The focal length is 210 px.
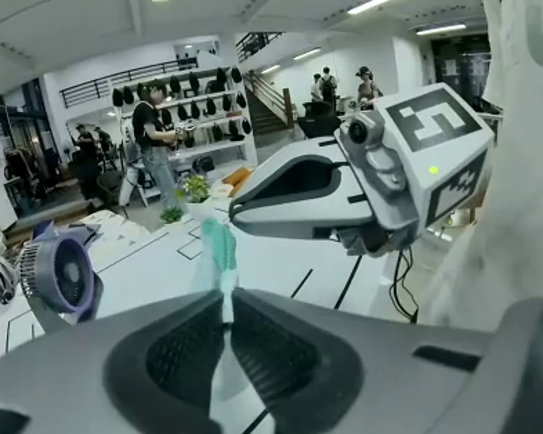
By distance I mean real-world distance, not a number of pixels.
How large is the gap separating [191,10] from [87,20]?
1.568 metres

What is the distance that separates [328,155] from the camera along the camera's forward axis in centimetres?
17.7

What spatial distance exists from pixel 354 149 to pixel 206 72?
347.7cm

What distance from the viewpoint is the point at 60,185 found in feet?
11.628

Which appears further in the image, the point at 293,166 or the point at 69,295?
the point at 69,295

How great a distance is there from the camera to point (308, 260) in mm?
449

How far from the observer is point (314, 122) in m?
1.760

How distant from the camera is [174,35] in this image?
8.032ft

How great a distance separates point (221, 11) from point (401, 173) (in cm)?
418.2

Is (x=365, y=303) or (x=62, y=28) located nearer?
(x=365, y=303)

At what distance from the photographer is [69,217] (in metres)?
2.534

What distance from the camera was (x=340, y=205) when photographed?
14.7 centimetres

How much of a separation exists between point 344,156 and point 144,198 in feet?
10.450

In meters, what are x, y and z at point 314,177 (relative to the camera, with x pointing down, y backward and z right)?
(-0.036, -0.194, 0.040)

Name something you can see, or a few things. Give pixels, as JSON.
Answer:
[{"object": "teal strip", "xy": [220, 248]}]

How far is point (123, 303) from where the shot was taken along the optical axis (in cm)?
35.6

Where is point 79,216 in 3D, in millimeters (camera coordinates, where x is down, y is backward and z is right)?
(83, -2563, -3134)

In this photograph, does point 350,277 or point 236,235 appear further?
point 236,235
